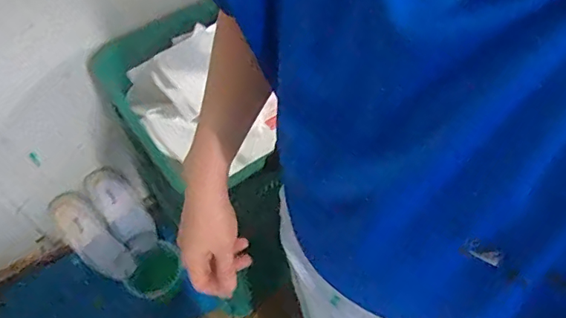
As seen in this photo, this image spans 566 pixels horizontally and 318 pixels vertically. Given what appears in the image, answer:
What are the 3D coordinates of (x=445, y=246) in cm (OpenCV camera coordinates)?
(8.0, 4.3, 24.8)

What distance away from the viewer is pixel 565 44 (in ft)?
0.538

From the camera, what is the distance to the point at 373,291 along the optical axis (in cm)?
34.0

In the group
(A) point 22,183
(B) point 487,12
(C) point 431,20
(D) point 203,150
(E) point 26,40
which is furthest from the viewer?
(A) point 22,183

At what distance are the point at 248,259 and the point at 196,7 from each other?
1.999 ft

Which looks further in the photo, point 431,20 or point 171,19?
point 171,19

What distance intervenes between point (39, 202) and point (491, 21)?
3.886 feet

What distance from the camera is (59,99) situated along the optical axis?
3.357 ft

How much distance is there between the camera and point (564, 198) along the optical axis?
0.593ft

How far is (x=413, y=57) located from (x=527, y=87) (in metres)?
0.051

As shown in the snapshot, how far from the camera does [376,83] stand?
24.0 cm

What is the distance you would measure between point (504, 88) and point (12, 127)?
39.78 inches

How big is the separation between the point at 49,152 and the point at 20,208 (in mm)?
166

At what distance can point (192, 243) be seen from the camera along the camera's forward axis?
520 millimetres

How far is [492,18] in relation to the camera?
181mm

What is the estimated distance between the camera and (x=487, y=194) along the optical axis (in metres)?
0.207

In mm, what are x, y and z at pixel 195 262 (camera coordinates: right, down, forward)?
(-90, 107, 522)

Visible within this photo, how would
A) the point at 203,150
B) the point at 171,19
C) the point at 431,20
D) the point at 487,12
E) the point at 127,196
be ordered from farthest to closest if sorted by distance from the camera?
the point at 127,196, the point at 171,19, the point at 203,150, the point at 431,20, the point at 487,12

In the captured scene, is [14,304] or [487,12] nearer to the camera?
[487,12]

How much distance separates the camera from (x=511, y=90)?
18.2 centimetres

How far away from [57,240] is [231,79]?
0.967 metres

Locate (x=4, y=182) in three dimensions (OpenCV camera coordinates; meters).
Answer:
(-0.593, 0.050, 1.076)
